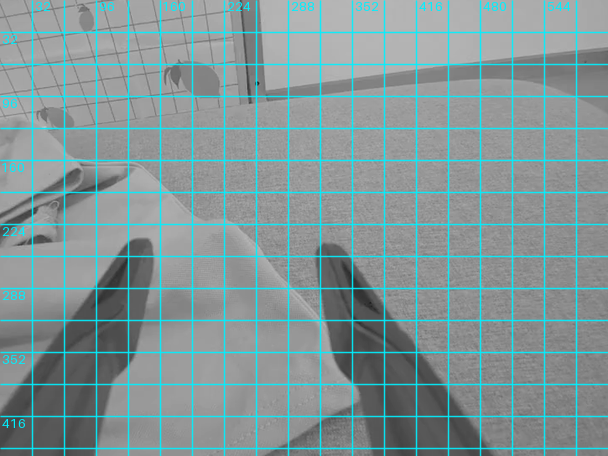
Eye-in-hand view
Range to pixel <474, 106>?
about 0.405 m
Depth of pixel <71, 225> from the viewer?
about 0.241 m
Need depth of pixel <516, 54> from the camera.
about 1.184 m
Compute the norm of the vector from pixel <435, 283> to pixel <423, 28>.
about 1.015 m
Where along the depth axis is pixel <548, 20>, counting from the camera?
about 1.137 m
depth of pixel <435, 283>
about 0.235 m
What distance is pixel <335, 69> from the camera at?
about 1.097 m
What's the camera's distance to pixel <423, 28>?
about 1.075 m
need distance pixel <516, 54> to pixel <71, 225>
about 1.258 m
